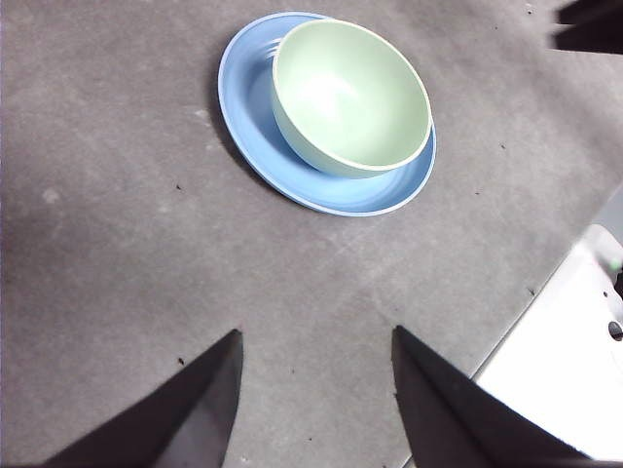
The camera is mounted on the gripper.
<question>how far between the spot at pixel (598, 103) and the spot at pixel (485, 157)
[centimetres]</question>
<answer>25.7 centimeters</answer>
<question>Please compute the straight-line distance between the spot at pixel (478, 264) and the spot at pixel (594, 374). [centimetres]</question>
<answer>15.0 centimeters</answer>
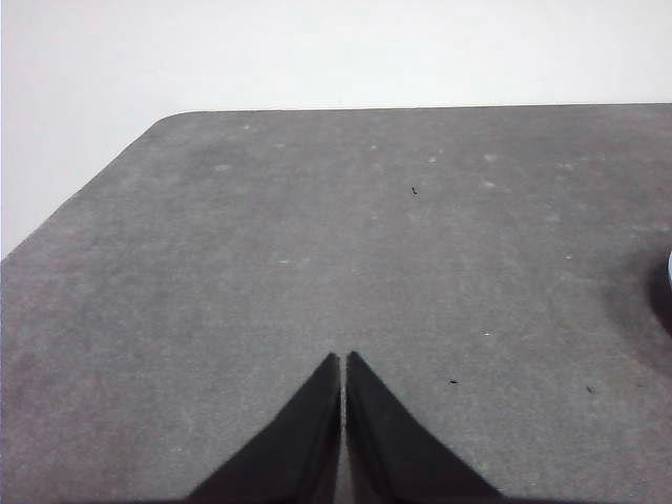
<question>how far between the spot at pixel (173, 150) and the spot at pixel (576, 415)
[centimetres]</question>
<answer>51.3 centimeters</answer>
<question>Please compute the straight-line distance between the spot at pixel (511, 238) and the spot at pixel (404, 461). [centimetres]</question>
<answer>34.7 centimeters</answer>
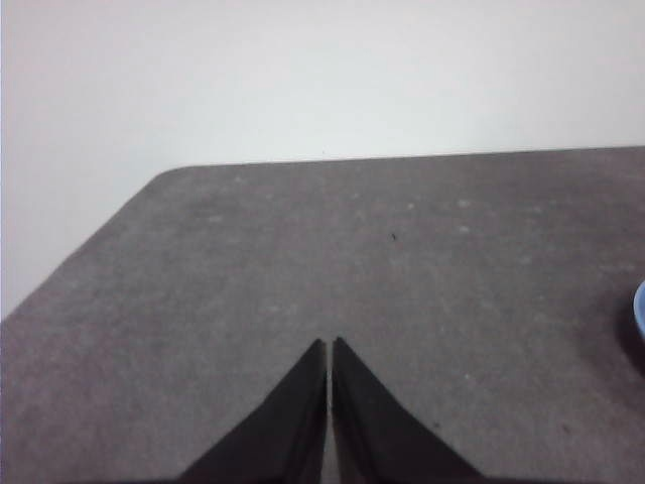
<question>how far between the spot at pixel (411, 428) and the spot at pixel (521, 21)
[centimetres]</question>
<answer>69.8 centimeters</answer>
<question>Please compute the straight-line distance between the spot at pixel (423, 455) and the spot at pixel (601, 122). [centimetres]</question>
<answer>78.3 centimeters</answer>
